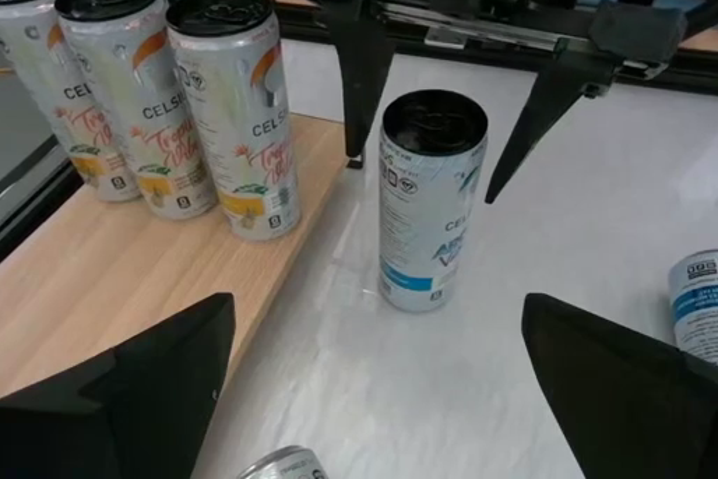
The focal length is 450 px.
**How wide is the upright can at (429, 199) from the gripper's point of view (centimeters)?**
5.2 centimeters.

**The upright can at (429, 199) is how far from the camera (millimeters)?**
240 millimeters.

